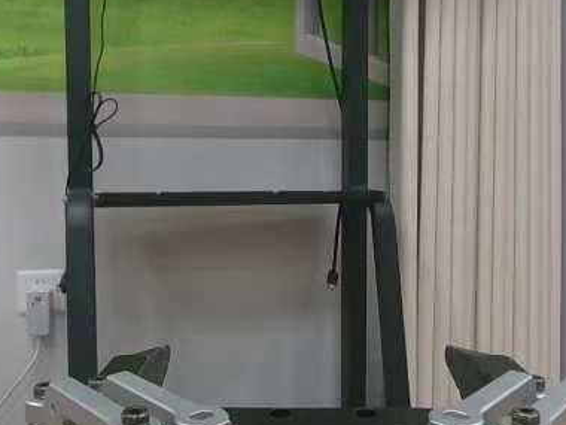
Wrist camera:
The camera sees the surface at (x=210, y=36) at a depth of 1173 mm.
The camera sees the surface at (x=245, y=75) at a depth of 1195 mm.
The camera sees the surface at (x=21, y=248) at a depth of 1104 mm.
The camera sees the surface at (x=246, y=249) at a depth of 1216 mm.
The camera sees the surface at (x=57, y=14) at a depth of 1099 mm.
